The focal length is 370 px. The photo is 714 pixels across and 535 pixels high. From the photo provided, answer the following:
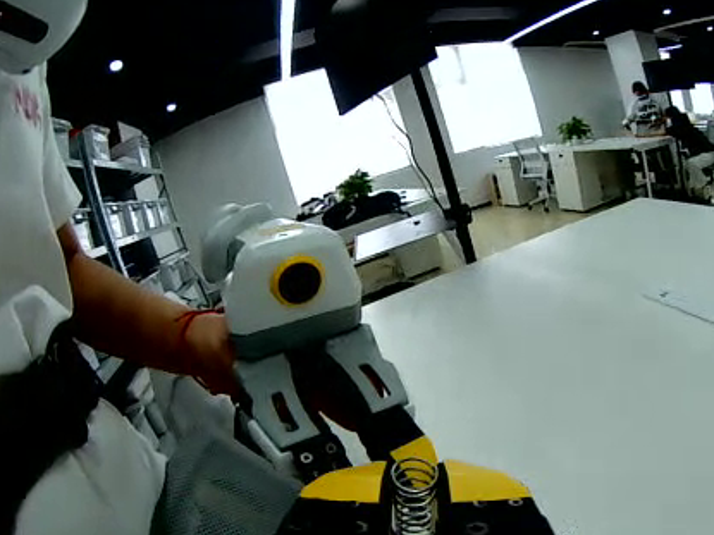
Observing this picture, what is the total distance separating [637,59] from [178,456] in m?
6.29

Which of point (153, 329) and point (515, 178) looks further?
point (515, 178)

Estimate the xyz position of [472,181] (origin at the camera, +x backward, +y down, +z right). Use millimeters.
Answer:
(-5011, -1277, 1640)

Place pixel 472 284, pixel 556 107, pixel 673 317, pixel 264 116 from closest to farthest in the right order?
pixel 673 317, pixel 472 284, pixel 264 116, pixel 556 107

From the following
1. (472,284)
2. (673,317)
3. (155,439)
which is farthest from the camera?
(155,439)

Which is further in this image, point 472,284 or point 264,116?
point 264,116

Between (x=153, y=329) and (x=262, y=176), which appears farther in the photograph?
(x=262, y=176)

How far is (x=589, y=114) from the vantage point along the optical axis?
191.15 inches

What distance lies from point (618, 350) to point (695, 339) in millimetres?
120

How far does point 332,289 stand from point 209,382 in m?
0.14

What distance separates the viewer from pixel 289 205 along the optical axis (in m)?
4.66

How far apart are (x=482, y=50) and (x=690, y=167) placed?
3435 millimetres

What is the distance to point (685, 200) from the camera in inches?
104.81

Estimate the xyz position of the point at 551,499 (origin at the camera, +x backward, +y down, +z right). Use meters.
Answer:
(-0.239, 0.206, 0.165)

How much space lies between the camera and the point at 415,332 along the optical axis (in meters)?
0.65

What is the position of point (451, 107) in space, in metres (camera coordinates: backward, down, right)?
(-4.734, -2.318, 1.269)

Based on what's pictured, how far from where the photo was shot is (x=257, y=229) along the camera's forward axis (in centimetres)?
20.0

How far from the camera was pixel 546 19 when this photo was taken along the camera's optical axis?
11.793ft

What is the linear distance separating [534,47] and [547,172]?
8.476 feet

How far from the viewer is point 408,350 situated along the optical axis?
598 millimetres

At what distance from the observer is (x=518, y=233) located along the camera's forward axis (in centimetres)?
347.3

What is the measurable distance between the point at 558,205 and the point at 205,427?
474.0cm

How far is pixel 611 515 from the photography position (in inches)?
7.58
